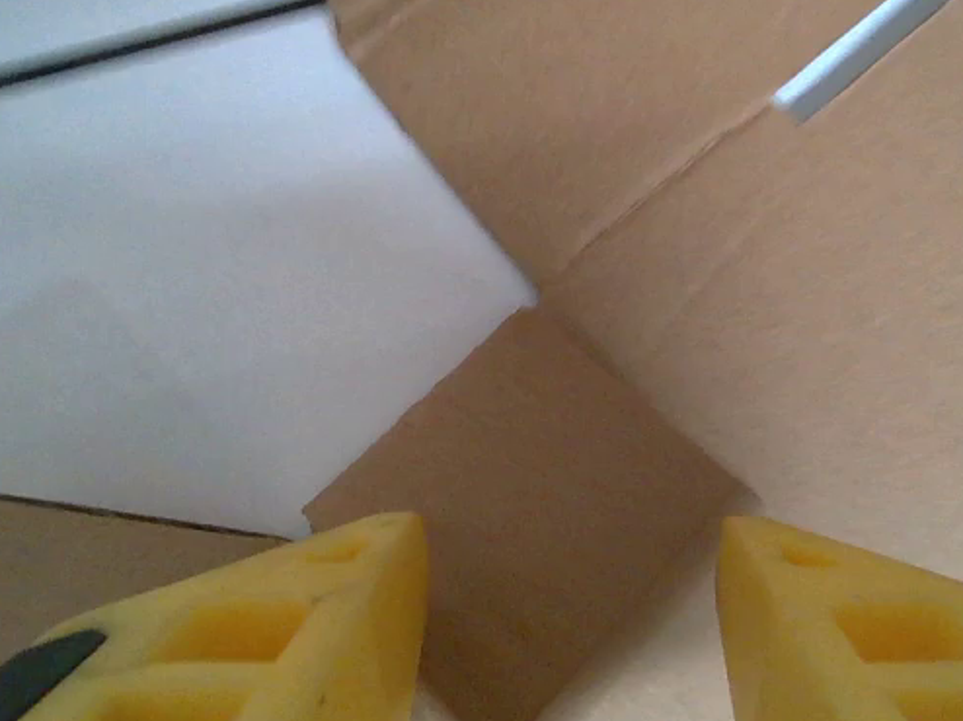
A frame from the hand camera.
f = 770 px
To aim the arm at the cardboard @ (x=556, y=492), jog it 0.2 cm left and 0.1 cm up.
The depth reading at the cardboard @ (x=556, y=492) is 10.1 cm.
